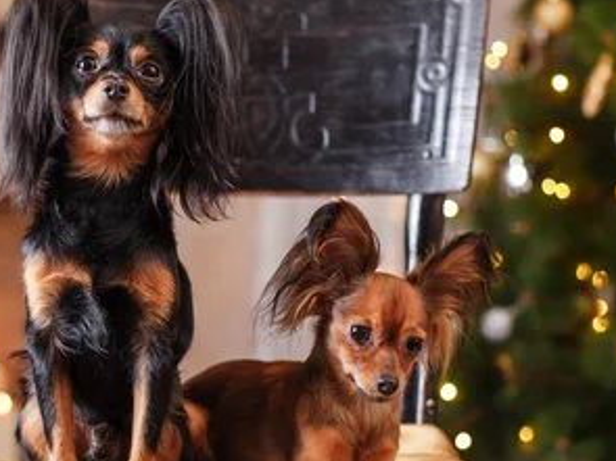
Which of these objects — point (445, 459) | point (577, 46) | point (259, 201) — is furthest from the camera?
point (259, 201)

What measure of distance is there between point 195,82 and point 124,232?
0.47ft

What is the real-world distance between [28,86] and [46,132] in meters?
0.04

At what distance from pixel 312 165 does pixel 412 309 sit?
1.70 ft

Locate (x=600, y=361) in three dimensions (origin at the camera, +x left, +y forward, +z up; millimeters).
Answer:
(-468, 2375, -212)

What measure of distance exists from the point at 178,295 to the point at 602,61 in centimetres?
139

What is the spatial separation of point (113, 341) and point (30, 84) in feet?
0.75

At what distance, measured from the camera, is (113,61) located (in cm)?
122

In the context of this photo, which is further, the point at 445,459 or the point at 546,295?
the point at 546,295

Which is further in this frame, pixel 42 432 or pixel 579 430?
pixel 579 430

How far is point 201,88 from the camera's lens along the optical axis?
4.10ft

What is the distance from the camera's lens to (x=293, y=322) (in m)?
1.26

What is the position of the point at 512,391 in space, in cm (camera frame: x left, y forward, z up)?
(-35, 251, -27)

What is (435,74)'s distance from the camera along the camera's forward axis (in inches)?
67.6

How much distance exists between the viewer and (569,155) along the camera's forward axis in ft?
8.21

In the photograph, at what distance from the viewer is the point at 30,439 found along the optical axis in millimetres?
1336

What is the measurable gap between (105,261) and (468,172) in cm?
58

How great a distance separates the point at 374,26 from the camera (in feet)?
5.68

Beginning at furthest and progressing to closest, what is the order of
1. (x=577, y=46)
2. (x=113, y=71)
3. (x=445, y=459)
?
(x=577, y=46), (x=445, y=459), (x=113, y=71)

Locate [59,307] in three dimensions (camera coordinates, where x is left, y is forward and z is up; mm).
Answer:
(213, 1236, -66)

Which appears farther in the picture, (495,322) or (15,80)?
(495,322)

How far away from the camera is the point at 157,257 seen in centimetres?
124

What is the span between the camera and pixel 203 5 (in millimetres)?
1238
